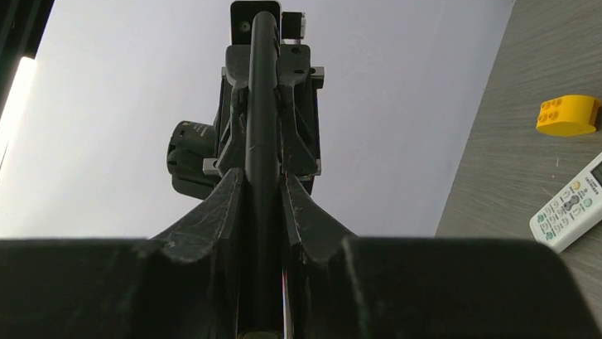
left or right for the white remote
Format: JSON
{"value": "right"}
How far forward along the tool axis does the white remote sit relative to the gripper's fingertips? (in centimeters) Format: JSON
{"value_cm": 9.4}
